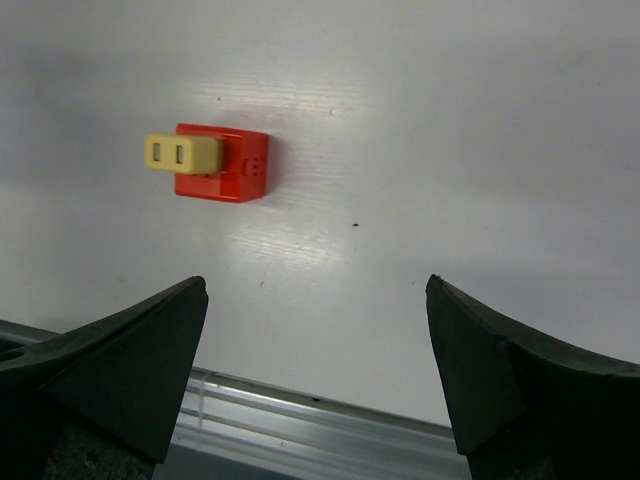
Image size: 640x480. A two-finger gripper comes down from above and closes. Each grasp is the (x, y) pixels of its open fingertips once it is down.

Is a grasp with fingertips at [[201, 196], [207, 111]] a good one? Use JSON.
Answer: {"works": true}

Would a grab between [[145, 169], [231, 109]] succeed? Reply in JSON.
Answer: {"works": true}

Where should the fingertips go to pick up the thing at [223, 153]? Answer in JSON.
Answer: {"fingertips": [[164, 194], [231, 112]]}

